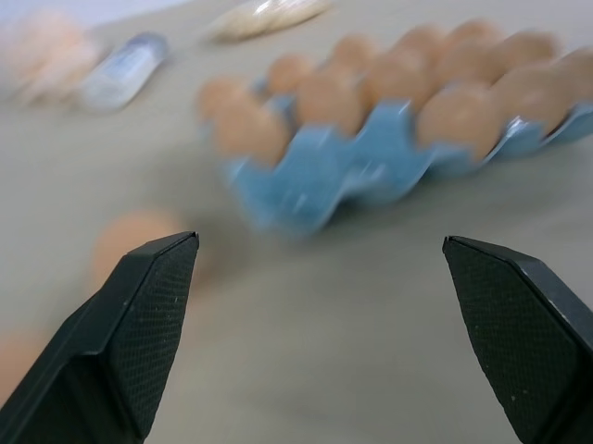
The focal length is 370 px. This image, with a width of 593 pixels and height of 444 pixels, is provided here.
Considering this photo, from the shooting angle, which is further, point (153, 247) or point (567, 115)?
point (567, 115)

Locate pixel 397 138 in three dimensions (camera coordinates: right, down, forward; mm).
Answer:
(50, -42, 181)

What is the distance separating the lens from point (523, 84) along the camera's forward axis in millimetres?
187

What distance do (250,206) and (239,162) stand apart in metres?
0.026

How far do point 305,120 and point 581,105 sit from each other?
0.456ft

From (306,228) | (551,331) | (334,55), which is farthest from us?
(334,55)

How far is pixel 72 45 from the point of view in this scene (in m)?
0.362

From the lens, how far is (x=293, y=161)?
18.0cm

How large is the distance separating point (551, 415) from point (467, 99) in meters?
0.155

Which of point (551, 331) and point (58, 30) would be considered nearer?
point (551, 331)

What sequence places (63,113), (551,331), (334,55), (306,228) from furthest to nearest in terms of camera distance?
(63,113) > (334,55) > (306,228) > (551,331)

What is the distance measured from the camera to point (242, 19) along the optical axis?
1.448ft

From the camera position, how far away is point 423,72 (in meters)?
0.200

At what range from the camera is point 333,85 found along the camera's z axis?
0.199 meters

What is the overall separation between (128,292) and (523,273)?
74 millimetres

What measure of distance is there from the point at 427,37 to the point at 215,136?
0.502 ft

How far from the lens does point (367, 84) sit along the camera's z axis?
203 millimetres

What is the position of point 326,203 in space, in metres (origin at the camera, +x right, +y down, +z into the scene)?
(0.014, -0.009, 0.174)

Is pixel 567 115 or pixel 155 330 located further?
pixel 567 115

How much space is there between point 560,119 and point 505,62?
4.9 centimetres

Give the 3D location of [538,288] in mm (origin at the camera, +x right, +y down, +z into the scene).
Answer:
(45, 12, 67)

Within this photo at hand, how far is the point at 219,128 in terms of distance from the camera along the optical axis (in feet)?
0.642

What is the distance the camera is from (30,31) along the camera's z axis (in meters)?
0.361
